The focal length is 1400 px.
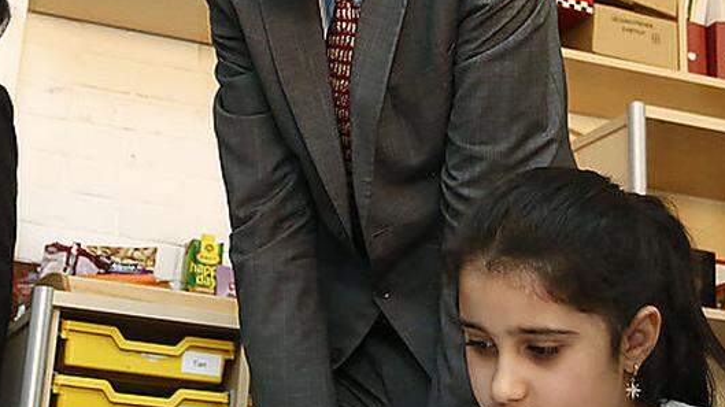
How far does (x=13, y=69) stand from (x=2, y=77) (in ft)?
0.12

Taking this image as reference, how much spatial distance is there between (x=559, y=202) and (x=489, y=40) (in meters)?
0.33

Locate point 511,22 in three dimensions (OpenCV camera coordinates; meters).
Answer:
(0.19, -0.23, 1.76)

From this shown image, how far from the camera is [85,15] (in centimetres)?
327

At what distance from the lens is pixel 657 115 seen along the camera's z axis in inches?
116

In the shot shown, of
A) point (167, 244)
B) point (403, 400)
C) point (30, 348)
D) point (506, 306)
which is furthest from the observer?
point (167, 244)

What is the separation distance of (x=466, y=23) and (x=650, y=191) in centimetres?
166

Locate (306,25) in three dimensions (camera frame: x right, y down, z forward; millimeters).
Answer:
(-71, -227, 1794)

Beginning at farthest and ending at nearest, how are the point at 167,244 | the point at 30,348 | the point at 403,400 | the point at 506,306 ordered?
the point at 167,244 → the point at 30,348 → the point at 403,400 → the point at 506,306

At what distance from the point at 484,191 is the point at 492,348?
12.2 inches

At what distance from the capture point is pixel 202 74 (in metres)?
3.36

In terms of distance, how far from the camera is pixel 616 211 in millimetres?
1504

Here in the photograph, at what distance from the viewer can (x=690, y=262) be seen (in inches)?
61.4

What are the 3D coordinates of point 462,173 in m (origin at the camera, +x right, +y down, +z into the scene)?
(0.12, -0.04, 1.72)

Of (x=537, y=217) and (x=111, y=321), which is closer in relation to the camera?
(x=537, y=217)

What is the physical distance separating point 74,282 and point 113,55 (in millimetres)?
902

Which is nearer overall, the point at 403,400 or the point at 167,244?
the point at 403,400

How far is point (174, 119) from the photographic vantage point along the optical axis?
10.9 feet

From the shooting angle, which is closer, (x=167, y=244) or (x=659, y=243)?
(x=659, y=243)

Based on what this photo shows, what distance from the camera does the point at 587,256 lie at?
145 centimetres

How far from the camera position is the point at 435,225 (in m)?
1.77

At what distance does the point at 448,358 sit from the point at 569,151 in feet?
1.17

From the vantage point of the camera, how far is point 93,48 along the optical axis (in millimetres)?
3286
